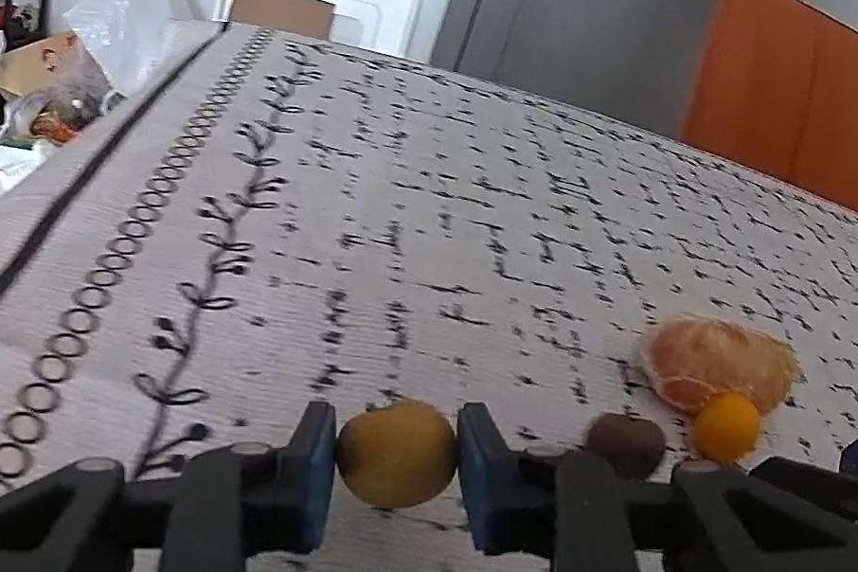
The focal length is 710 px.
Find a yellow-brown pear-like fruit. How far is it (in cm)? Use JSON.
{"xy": [394, 453], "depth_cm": 13.2}
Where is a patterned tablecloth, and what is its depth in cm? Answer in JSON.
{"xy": [408, 235], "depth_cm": 28.9}
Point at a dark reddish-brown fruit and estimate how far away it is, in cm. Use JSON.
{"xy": [626, 441], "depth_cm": 19.9}
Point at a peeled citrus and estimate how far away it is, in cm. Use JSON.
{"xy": [719, 363], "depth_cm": 23.5}
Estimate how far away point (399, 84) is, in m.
0.446
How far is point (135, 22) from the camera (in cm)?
141.0
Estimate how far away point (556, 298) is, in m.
0.276
